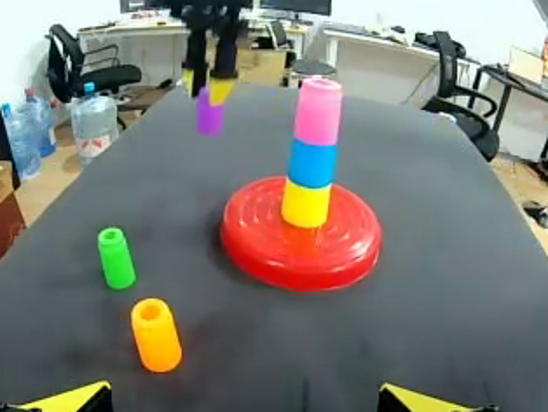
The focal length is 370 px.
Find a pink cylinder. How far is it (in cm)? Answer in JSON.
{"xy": [318, 96], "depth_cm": 25.0}
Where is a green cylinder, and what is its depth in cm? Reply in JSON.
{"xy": [117, 266], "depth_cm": 31.2}
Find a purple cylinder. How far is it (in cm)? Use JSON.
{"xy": [210, 114], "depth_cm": 41.7}
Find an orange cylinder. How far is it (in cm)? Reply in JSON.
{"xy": [152, 320], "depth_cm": 25.2}
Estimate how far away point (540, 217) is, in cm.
194.6
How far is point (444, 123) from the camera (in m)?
0.795
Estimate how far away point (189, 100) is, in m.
0.783
